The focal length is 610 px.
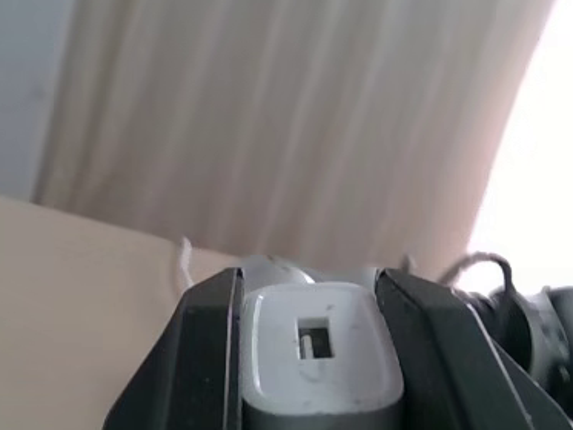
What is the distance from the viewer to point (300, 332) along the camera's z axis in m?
0.08

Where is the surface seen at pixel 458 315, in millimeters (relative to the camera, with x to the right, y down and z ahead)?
(22, 13, 77)

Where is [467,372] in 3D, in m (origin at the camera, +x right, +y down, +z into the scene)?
(0.020, 0.018, 0.068)

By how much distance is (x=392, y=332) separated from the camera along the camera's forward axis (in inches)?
3.35

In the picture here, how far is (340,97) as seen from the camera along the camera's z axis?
4.800ft

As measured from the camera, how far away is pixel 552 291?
1.099ft

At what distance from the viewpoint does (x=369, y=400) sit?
0.07 m

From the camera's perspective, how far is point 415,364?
0.07 meters

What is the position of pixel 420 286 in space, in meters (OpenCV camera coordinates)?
(0.019, 0.010, 0.087)

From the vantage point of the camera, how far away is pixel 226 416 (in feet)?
0.21

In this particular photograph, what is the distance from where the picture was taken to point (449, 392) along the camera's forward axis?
6.6 centimetres

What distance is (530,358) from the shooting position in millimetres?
300
